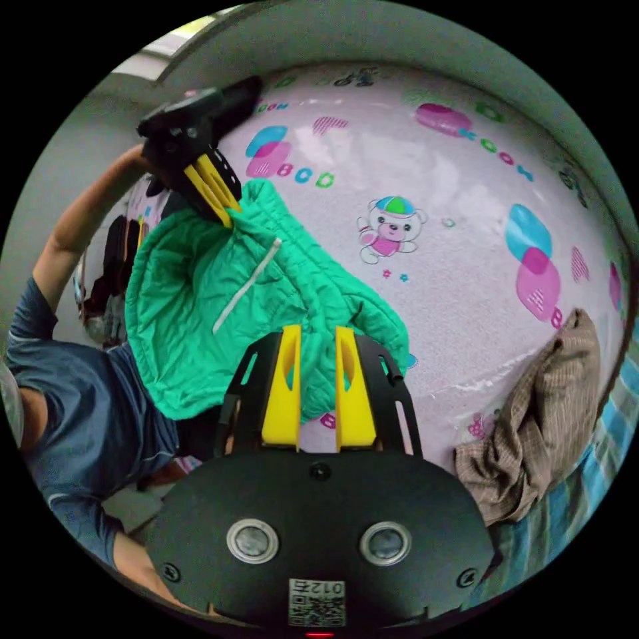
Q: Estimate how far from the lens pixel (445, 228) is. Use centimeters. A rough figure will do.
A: Roughly 21 cm.
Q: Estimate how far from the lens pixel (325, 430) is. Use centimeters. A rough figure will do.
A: Roughly 33 cm.
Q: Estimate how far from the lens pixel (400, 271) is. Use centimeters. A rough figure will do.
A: Roughly 25 cm.
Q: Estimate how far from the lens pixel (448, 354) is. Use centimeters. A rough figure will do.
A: Roughly 23 cm.
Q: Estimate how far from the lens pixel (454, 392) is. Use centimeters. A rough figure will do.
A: Roughly 23 cm.
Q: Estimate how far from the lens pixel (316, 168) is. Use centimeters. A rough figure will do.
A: Roughly 27 cm.
